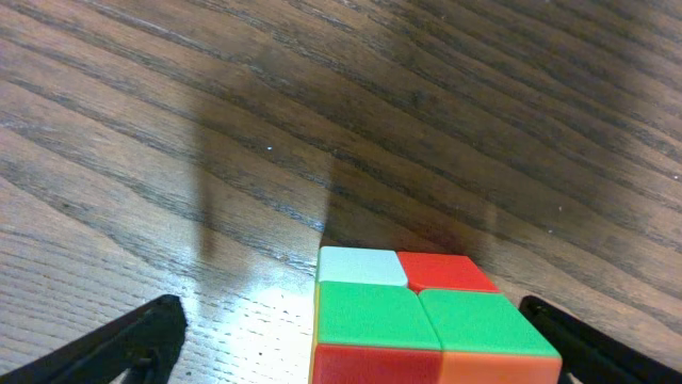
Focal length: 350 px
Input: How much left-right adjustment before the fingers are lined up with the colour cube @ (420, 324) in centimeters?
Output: right: 1.7 centimeters
